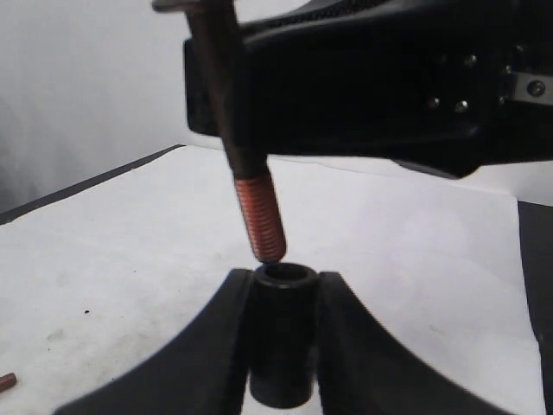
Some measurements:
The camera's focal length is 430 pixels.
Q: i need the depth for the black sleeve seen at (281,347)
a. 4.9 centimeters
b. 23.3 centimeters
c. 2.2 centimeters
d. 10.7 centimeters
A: d
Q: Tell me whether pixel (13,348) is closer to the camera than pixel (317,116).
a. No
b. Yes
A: a
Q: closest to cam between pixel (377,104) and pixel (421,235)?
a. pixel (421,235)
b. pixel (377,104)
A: b
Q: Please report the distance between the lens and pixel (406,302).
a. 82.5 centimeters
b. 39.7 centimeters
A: b
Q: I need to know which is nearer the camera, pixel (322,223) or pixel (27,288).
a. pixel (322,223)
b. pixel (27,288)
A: b
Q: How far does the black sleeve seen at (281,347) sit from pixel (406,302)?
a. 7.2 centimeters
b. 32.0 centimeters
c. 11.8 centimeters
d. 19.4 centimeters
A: b
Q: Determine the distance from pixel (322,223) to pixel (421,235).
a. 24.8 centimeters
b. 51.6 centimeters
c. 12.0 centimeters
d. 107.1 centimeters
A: c
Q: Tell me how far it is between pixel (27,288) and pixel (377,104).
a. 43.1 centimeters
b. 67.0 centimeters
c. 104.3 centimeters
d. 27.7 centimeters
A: a
